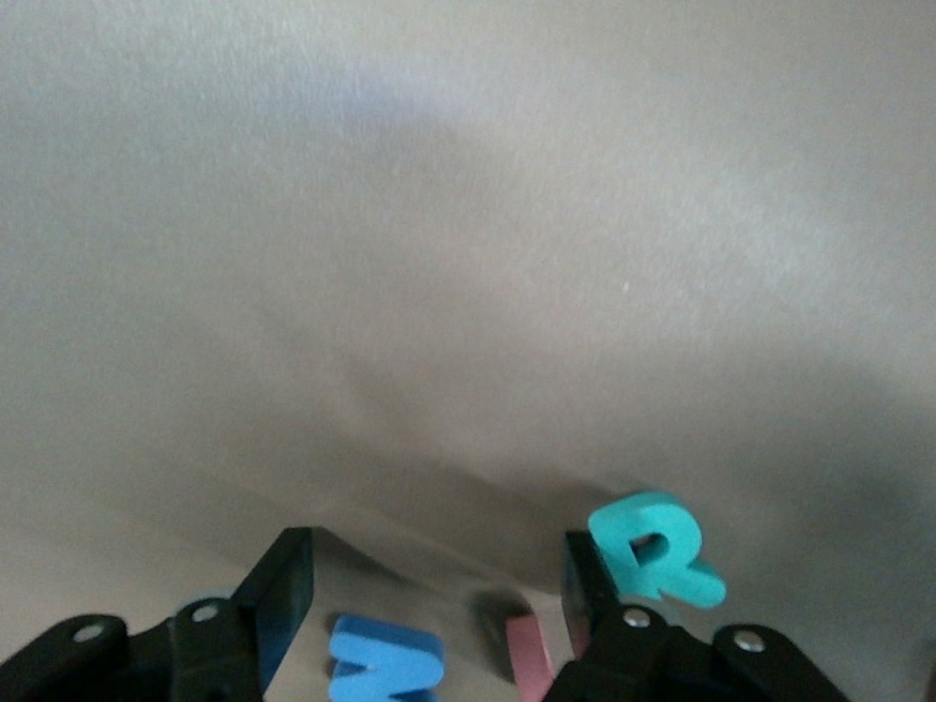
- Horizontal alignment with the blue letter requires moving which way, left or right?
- Left.
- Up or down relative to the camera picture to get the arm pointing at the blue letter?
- Down.
